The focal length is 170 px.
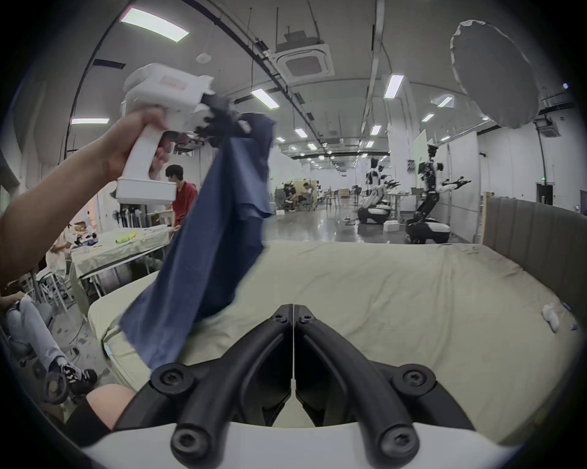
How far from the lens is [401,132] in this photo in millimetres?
4656

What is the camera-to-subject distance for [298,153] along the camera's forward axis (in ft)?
26.064

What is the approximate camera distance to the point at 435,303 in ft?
1.296

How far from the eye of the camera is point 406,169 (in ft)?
16.147

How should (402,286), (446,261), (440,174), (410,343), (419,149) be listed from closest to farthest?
(410,343) → (402,286) → (446,261) → (440,174) → (419,149)

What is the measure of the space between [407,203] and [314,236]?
384.6 centimetres

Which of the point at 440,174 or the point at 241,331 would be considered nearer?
the point at 241,331

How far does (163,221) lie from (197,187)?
4.694 metres

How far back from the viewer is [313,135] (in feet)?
24.963

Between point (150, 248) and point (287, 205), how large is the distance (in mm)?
5949

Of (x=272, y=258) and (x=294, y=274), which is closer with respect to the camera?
(x=294, y=274)

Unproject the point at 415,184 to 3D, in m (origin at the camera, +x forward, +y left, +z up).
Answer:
(4.823, -4.117, 1.688)

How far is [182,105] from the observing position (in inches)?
6.35

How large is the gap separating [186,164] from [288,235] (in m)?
6.455

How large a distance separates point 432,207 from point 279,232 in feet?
9.879

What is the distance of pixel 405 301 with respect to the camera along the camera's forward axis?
1.440ft

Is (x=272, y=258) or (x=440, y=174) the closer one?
(x=272, y=258)

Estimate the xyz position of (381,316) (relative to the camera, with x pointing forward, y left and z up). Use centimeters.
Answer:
(39.9, -23.6, -22.1)

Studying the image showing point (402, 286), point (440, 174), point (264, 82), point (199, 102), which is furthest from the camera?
point (264, 82)

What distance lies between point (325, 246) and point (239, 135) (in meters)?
0.889

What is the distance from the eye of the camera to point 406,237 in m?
2.716

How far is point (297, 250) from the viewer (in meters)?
1.012

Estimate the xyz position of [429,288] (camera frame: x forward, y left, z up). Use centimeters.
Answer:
(47.7, -47.8, -19.0)
